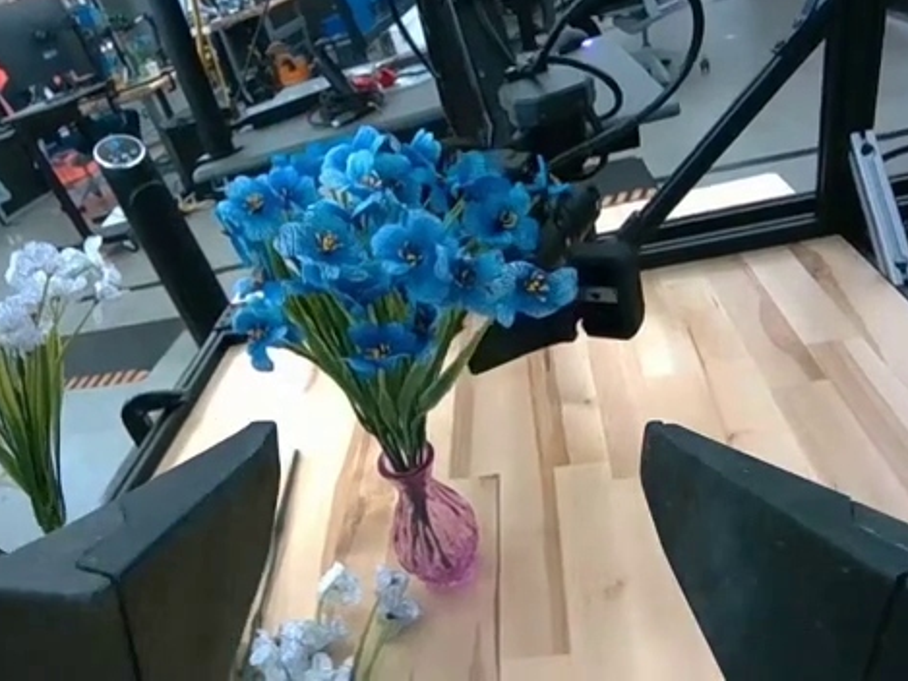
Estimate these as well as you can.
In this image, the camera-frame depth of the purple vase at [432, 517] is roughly 0.411 metres.
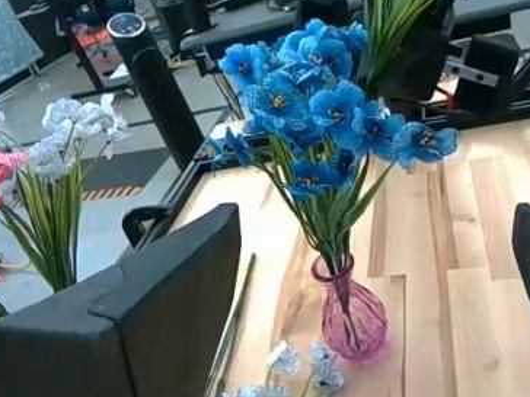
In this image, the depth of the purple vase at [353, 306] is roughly 0.409 metres.
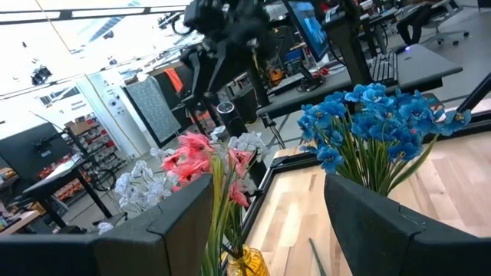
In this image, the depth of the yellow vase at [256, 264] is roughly 0.456 metres.
